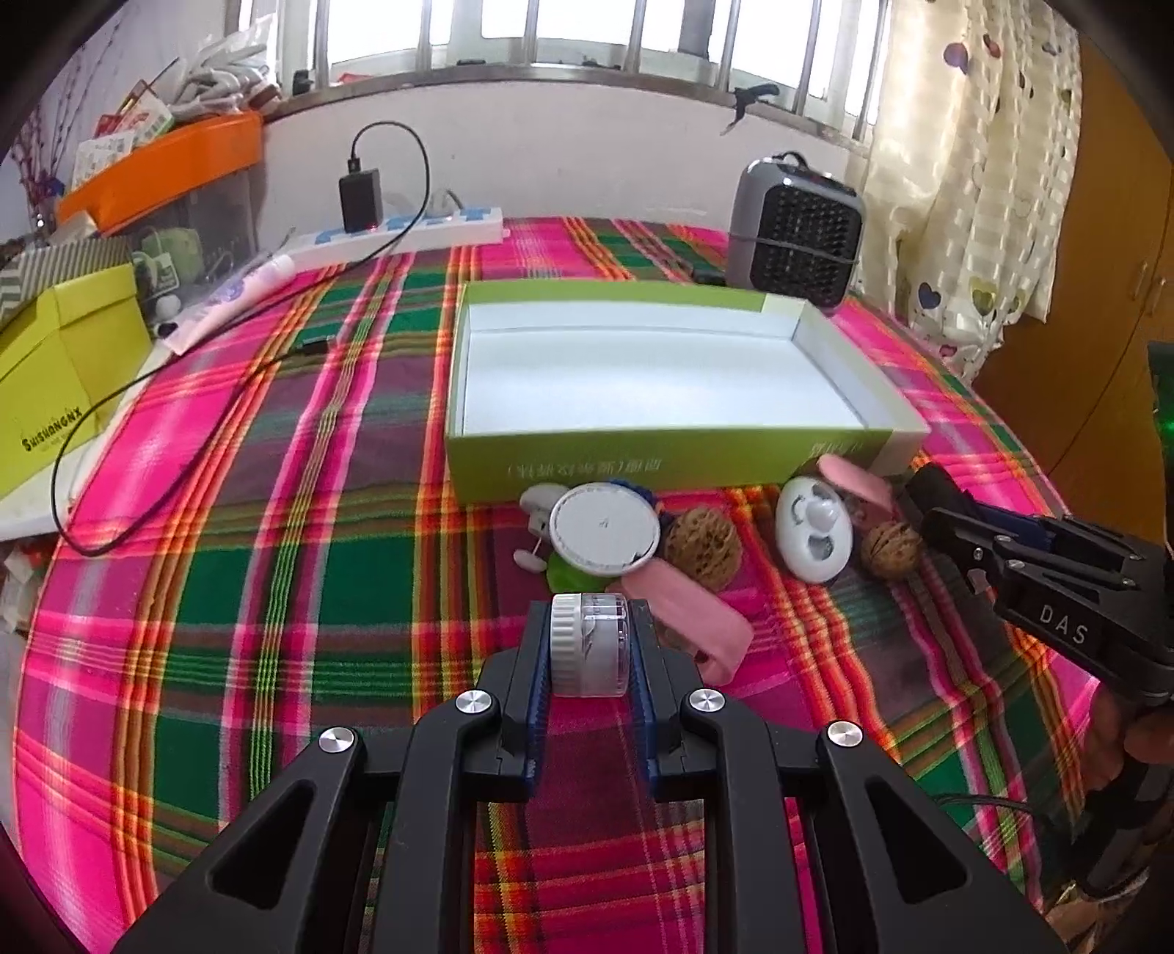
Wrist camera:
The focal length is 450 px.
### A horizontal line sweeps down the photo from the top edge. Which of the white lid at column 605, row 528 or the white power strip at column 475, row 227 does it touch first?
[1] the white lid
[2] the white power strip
2

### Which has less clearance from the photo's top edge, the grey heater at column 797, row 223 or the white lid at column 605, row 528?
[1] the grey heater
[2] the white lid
1

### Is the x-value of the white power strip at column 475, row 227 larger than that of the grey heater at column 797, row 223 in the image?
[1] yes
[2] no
2

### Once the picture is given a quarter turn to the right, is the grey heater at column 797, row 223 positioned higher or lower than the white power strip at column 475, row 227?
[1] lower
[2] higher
1

